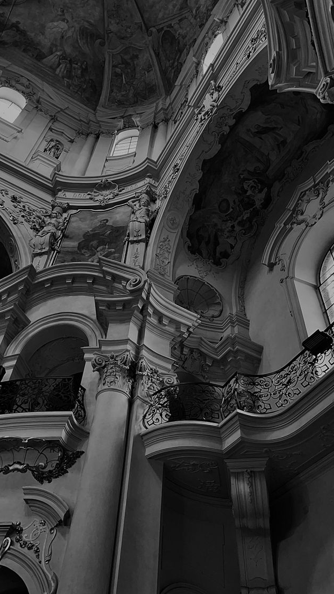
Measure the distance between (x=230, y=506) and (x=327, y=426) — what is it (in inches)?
96.5

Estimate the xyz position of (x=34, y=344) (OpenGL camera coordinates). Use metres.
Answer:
(-2.67, -0.97, -9.96)

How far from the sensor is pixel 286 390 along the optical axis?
735 centimetres

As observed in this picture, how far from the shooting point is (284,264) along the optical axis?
33.8 ft

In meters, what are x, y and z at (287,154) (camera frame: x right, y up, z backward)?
(2.73, 3.23, -11.21)

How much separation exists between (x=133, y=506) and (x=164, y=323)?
3529 mm

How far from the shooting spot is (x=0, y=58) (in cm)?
1633

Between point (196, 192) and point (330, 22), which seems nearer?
point (330, 22)

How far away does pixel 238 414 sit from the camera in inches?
271

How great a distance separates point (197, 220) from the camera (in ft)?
38.9

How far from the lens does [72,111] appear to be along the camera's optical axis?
1680cm

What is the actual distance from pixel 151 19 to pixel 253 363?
1340 centimetres

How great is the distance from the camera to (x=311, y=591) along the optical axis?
6.33m

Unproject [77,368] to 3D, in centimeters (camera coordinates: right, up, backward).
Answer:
(-193, -155, -1070)

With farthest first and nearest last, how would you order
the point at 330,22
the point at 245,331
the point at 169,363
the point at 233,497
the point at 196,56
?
the point at 196,56
the point at 245,331
the point at 169,363
the point at 233,497
the point at 330,22

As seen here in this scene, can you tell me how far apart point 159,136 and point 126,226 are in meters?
4.43

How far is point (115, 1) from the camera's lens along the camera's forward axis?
58.2 feet

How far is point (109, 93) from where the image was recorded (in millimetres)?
17587

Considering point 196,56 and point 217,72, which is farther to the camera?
point 196,56

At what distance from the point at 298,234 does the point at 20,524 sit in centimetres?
749

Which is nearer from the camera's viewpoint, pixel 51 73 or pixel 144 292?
pixel 144 292

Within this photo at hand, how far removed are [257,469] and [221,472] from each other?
688 millimetres

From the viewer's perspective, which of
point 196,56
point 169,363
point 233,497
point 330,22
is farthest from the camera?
point 196,56
